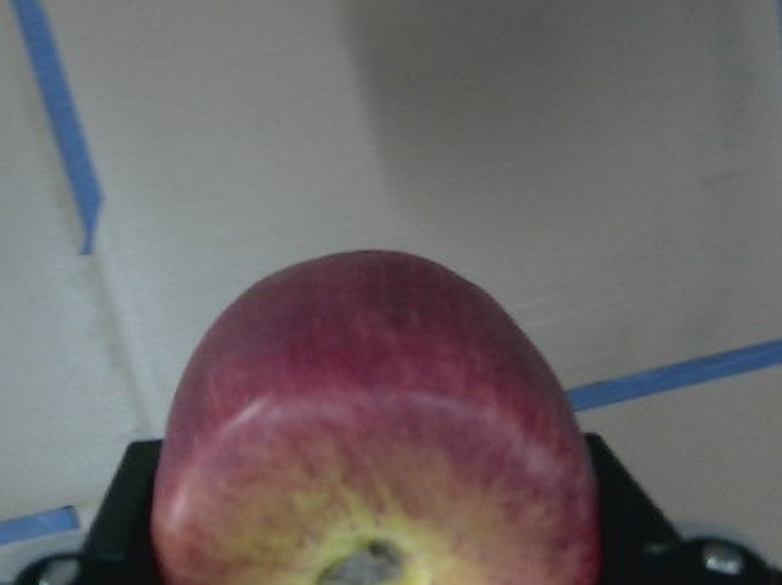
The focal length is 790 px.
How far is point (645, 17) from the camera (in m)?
0.26
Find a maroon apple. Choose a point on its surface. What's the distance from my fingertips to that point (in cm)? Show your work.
Where the fingertips would meet: pixel (360, 468), depth ≈ 16.0 cm
Maroon apple: pixel (372, 431), depth ≈ 11.5 cm
Ahead = object depth − fingertip depth = 11.5 − 16.0 = -4.5 cm
Right of the fingertips ≈ -0.2 cm
Down from the fingertips ≈ -2.2 cm
Total distance = √(ahead² + right² + down²) = √((-4.5)² + (-0.2)² + (-2.2)²) = 5.0 cm
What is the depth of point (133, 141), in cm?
27.2
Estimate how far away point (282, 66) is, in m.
0.27
